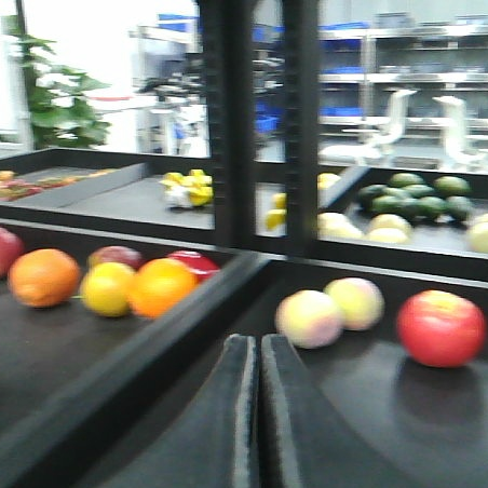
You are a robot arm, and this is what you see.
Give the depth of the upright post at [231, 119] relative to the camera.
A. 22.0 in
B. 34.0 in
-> B
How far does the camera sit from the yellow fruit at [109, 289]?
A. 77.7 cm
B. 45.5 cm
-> A
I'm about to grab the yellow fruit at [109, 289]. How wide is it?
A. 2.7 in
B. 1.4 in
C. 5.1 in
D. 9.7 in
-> A
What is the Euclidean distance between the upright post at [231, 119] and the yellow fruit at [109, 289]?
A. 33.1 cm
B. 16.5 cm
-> A
